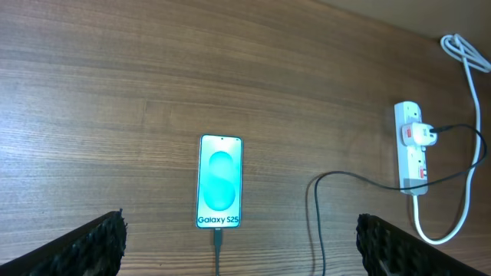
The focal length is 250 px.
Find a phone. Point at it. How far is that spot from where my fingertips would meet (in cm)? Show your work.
Where the fingertips would meet: pixel (243, 226), depth ≈ 9.5 cm
Phone: pixel (219, 195), depth ≈ 39.4 cm
Forward = object depth − fingertip depth = 39.4 − 9.5 = 29.9 cm
Right of the fingertips ≈ -4.2 cm
Down from the fingertips ≈ 5.6 cm
Distance = √(forward² + right² + down²) = √(29.9² + (-4.2)² + 5.6²) = 30.7 cm
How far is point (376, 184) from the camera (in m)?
0.516
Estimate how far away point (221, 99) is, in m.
0.432
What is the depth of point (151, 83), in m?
0.396
